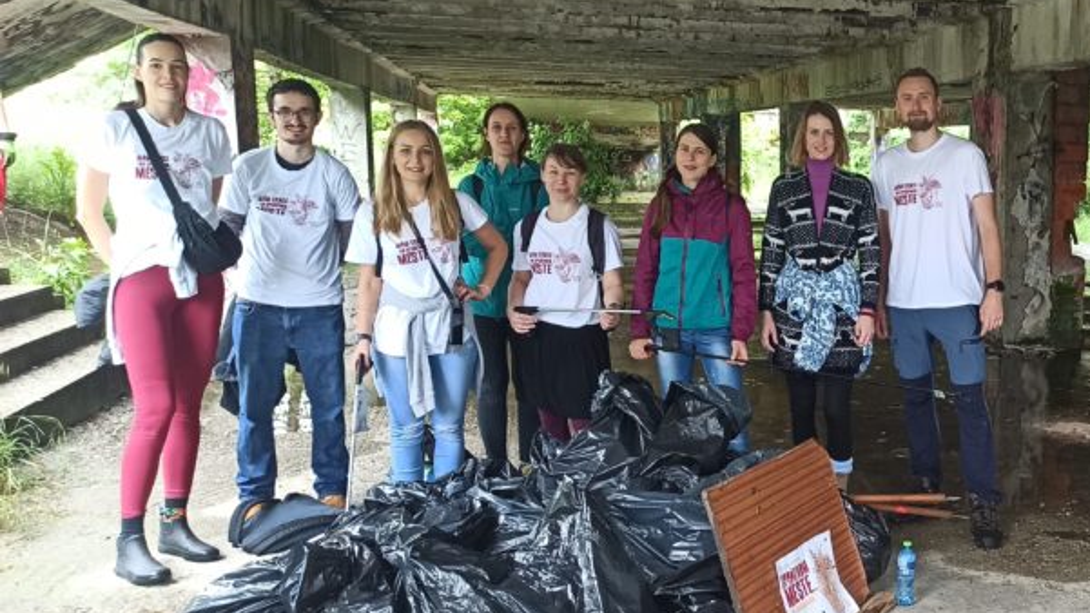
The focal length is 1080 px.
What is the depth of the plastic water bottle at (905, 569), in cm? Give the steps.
Edge pixels: (905, 539), (905, 606)
True size ~ 23.6 cm
Size in pixels = 606 - 539 = 67 px
Depth = focal length * true size / size in pixels = 1080 * 23.6 / 67 = 380.4 cm
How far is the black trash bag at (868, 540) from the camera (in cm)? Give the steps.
Edge pixels: (846, 495), (874, 583)
True size ~ 33.9 cm
Size in pixels = sqrt((874 - 846)**2 + (583 - 495)**2) = 92 px
Depth = focal length * true size / size in pixels = 1080 * 33.9 / 92 = 398.0 cm
